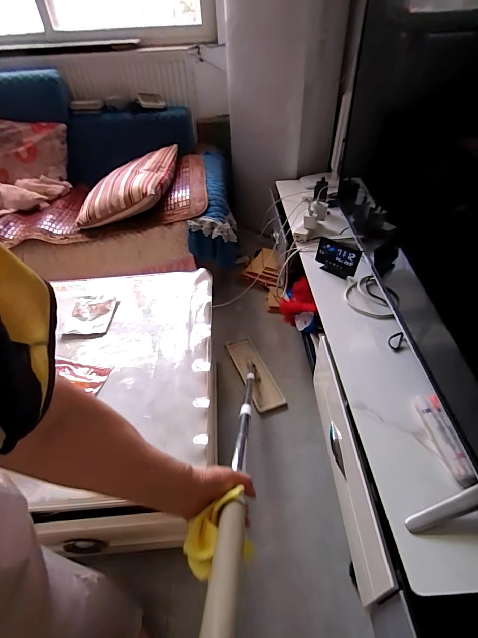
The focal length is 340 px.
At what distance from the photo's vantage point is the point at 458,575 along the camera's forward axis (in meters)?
0.528

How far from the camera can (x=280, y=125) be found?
1.943 metres

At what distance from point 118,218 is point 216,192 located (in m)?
0.459

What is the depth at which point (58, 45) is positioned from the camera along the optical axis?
180.2 centimetres

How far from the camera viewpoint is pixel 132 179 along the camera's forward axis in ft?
4.762

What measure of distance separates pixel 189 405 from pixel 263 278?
1099 millimetres

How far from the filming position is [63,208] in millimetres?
1693

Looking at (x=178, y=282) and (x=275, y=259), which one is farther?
(x=275, y=259)

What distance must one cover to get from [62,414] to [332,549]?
3.084ft

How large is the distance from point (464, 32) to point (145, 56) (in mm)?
1650

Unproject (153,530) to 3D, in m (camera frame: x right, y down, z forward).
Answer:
(-0.192, 0.474, 0.761)

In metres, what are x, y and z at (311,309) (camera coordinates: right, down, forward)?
(0.273, -0.035, 1.276)

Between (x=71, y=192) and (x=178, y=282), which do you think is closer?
(x=178, y=282)

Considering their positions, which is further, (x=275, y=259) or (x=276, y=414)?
(x=275, y=259)

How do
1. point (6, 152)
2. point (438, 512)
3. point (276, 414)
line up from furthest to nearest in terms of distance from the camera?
point (6, 152) > point (276, 414) > point (438, 512)

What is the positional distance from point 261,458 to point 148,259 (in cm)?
95.7

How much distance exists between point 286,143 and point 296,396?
144.0 cm

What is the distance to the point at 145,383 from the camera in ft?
2.863

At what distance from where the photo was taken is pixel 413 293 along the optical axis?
1.092 meters

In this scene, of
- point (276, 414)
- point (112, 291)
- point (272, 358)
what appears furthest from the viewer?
point (272, 358)

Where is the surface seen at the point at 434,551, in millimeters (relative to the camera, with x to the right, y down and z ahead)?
(320, 381, 556)

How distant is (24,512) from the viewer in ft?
1.418

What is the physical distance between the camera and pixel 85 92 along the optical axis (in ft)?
5.999
